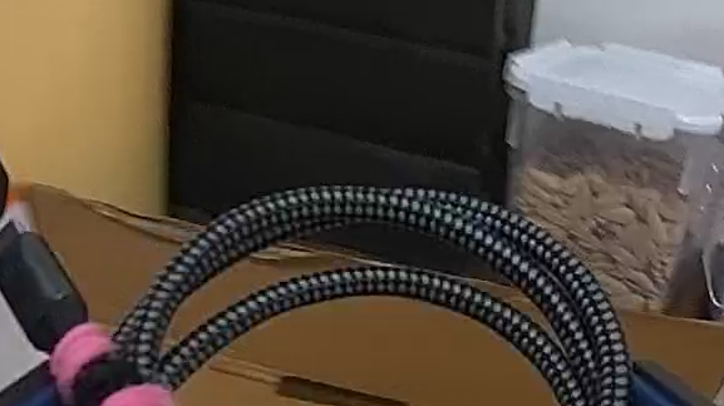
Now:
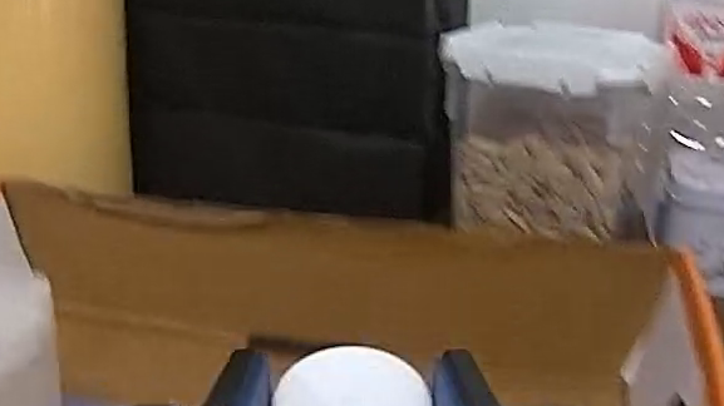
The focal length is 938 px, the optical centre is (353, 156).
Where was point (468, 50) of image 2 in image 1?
[538, 78]
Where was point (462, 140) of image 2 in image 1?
[521, 171]
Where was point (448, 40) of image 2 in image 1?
[515, 62]
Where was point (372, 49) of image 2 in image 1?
[433, 64]
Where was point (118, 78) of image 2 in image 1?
[157, 74]
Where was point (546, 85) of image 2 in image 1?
[619, 125]
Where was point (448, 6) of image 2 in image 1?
[515, 23]
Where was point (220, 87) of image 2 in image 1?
[265, 88]
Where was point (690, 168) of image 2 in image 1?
out of view
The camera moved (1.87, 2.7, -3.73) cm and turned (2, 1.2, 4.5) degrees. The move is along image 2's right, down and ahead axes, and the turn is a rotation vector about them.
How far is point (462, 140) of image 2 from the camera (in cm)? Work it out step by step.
Match in image 1: (521, 171)
Lens distortion: small
Without the rotation = (521, 171) rotated by (-2, -1.2, -4.5) degrees = (503, 191)
Shift in y = 191 - 140 = 51 px
Pixels from centre = 191 - 156 = 35 px
Depth = (focal length * move down - pixels from centre * move ahead) / shift = (938 * 2.7 - 35 * (-3.73)) / 51 = (2532.6 - (-130.55)) / 51 = 2663.15 / 51 = 52.2 cm
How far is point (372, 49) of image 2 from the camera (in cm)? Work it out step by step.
Match in image 1: (433, 64)
Lens distortion: small
Without the rotation = (433, 64) rotated by (-2, -1.2, -4.5) degrees = (407, 92)
Shift in y = 92 - 49 = 43 px
Pixels from centre = 92 - 156 = -64 px
Depth = (focal length * move down - pixels from centre * move ahead) / shift = (938 * 2.7 - (-64) * (-3.73)) / 43 = (2532.6 - 238.72) / 43 = 2293.88 / 43 = 53.3 cm
